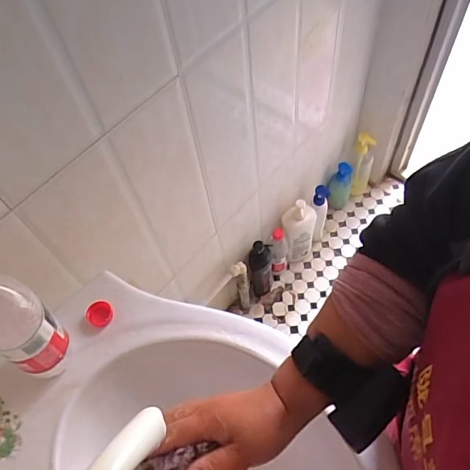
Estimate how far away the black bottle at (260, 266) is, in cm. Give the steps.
Edge pixels: (257, 240), (260, 297)
True size ≈ 17.1 cm
Apparent size = √((260 - 257)² + (297 - 240)²) = 57 px
Focal length ≈ 440 px
Depth = focal length · true size / apparent size = 440 · 17.1 / 57 = 132.0 cm
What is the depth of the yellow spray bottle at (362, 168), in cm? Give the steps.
Edge pixels: (368, 133), (358, 196)
True size ≈ 20.9 cm
Apparent size = √((368 - 358)² + (196 - 133)²) = 64 px
Depth = focal length · true size / apparent size = 440 · 20.9 / 64 = 143.7 cm
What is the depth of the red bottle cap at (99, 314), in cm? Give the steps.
Edge pixels: (99, 300), (99, 328)
True size ≈ 3.7 cm
Apparent size = 328 - 300 = 28 px
Depth = focal length · true size / apparent size = 440 · 3.7 / 28 = 58.1 cm
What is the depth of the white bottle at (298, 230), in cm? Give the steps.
Edge pixels: (296, 201), (305, 258)
True size ≈ 17.7 cm
Apparent size = √((305 - 296)² + (258 - 201)²) = 58 px
Depth = focal length · true size / apparent size = 440 · 17.7 / 58 = 134.3 cm
